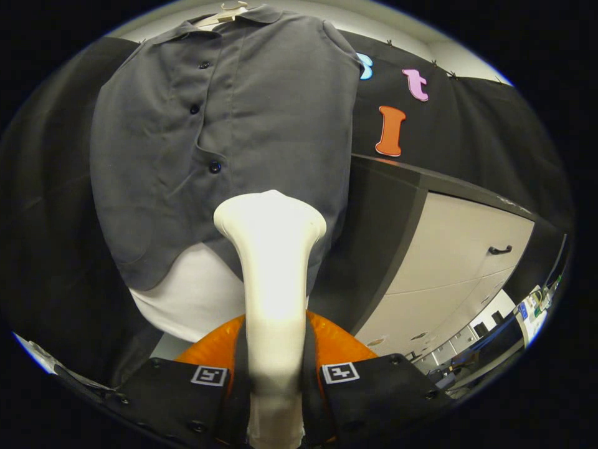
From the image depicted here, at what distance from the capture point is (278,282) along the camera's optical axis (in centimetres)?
11.5

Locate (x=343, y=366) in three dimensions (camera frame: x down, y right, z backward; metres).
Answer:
(0.068, 0.021, -0.065)

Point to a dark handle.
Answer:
[498,252]

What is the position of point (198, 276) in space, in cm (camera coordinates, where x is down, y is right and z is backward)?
(9.9, -16.5, -29.9)

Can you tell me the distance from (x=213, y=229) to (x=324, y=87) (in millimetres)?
291

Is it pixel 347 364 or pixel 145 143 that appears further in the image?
pixel 145 143

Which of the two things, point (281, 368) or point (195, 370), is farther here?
point (281, 368)

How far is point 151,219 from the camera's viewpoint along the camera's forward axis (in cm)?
25.9

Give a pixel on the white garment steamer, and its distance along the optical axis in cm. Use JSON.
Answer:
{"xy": [270, 261], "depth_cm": 12.0}

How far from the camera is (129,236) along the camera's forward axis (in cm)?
25.8

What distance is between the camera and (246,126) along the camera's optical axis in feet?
0.787

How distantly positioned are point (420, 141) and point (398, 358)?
4.309 ft

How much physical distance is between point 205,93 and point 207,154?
11.0 centimetres

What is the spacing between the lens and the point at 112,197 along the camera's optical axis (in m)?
0.228

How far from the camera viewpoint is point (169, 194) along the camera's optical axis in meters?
0.252

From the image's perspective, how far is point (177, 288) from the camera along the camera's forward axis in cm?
30.2

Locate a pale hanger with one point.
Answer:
[223, 15]

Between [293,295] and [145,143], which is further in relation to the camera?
[145,143]

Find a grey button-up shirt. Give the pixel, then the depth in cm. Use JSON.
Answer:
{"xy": [245, 137], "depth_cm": 24.6}

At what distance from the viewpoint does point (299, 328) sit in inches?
4.01

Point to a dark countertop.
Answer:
(432, 178)

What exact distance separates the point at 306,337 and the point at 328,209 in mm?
224
